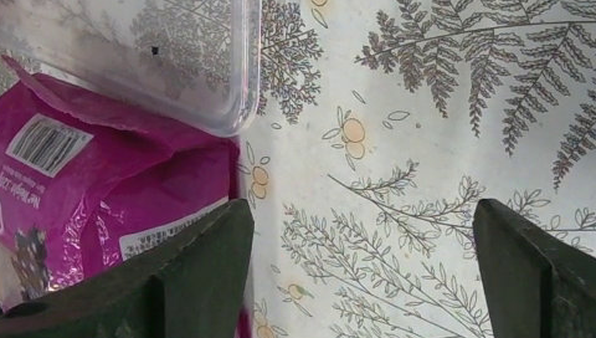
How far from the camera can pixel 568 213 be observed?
16.2cm

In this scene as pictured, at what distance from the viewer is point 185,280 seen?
4.00 inches

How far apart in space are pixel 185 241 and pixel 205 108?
0.16 meters

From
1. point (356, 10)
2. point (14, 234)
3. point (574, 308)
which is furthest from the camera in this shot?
point (14, 234)

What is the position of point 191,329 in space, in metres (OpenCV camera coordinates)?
(-0.019, 0.030, 0.105)

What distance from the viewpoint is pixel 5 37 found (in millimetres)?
376

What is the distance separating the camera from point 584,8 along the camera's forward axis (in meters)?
0.14

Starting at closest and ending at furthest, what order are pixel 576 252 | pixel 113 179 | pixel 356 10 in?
pixel 576 252
pixel 356 10
pixel 113 179

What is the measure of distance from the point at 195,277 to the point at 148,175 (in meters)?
0.13

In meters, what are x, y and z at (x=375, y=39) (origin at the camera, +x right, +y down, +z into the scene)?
(0.028, -0.047, 0.189)

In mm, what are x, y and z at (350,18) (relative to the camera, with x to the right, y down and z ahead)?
(19, -55, 193)

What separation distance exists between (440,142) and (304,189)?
72 mm

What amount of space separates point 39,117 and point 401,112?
0.570ft

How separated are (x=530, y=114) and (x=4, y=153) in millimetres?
231

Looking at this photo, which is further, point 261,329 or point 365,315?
point 261,329

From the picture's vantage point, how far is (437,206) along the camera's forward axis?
0.19m

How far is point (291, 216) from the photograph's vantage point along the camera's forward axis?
9.75 inches

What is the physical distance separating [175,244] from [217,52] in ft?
0.49

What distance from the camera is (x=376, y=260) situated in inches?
8.74

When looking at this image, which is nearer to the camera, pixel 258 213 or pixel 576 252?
pixel 576 252

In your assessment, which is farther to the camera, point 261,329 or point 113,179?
point 261,329

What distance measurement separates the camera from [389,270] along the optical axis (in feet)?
0.72

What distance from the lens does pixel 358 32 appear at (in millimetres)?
193
